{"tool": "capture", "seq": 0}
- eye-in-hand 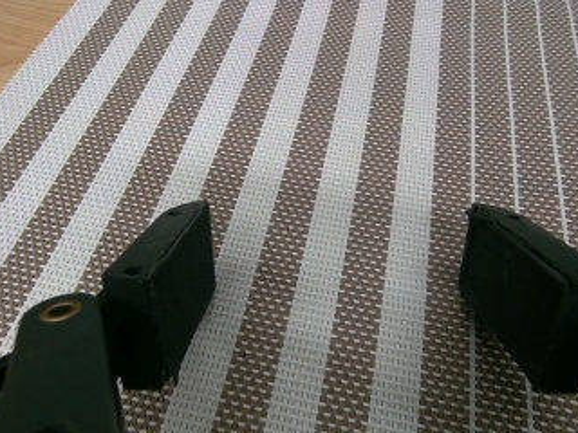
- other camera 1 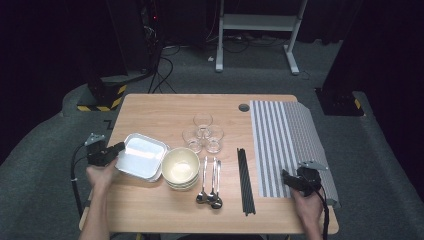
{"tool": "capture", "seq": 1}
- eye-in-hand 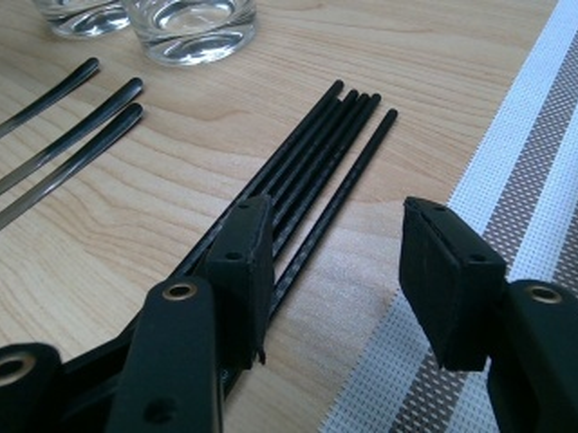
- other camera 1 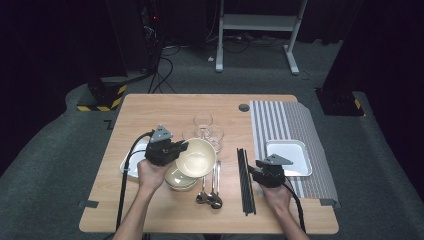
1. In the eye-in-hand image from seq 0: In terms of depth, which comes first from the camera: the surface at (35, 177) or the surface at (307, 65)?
The nearer one is the surface at (35, 177).
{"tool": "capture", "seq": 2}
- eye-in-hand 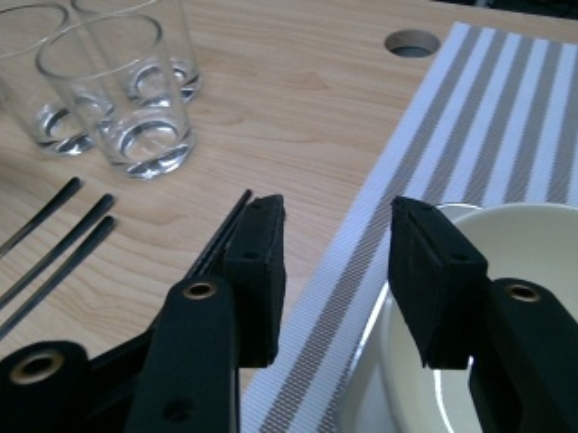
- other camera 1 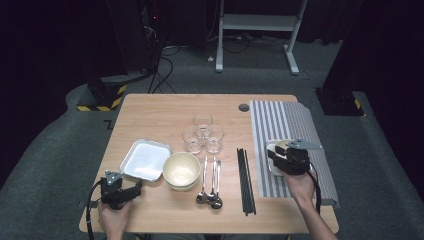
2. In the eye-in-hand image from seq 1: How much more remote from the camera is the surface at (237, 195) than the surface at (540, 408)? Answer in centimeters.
9.3 centimeters farther.
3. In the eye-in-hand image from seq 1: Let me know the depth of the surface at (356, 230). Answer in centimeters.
I'd estimate 13.1 centimeters.
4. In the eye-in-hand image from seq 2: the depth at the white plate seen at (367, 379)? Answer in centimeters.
The depth is 18.2 centimeters.
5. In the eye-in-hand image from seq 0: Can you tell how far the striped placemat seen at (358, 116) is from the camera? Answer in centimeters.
It's about 13.4 centimeters away.
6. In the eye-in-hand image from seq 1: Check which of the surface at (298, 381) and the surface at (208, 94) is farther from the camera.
The surface at (208, 94), I'd say.
